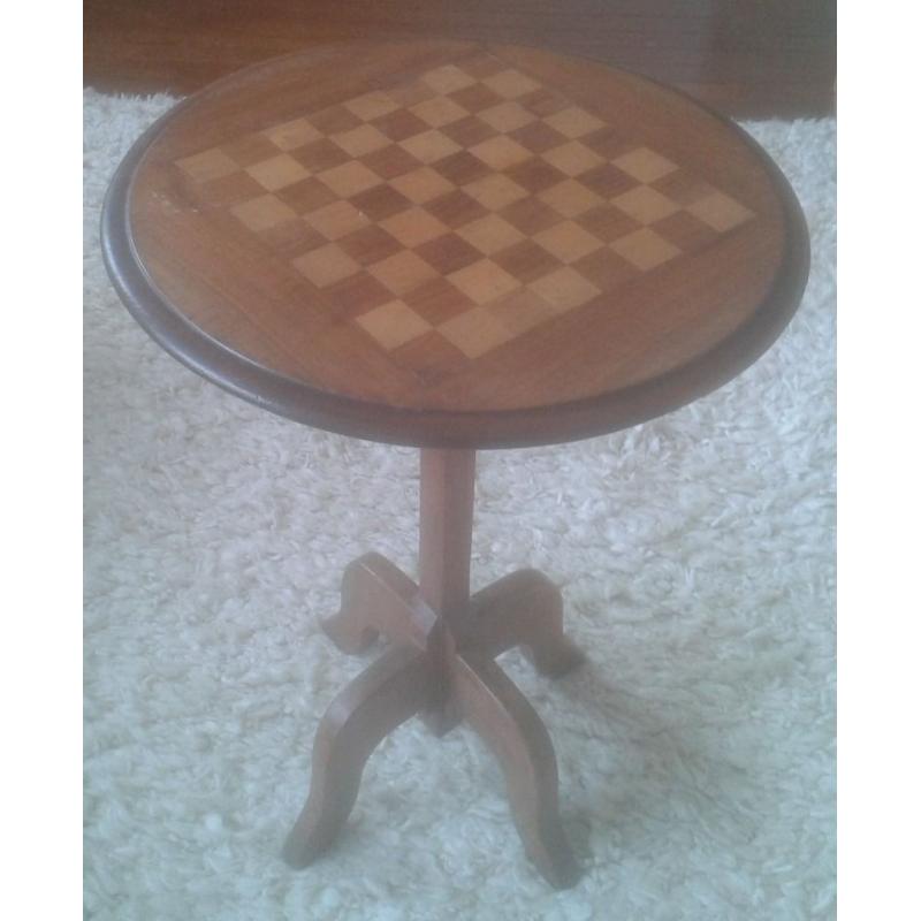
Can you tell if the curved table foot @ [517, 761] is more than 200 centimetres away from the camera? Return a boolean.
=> False
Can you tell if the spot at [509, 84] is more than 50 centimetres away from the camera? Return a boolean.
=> True
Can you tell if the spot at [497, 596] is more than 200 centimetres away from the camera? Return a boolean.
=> False
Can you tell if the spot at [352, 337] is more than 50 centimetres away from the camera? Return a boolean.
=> True
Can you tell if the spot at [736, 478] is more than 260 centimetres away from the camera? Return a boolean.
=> False
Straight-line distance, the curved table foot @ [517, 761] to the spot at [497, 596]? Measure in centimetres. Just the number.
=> 12.0
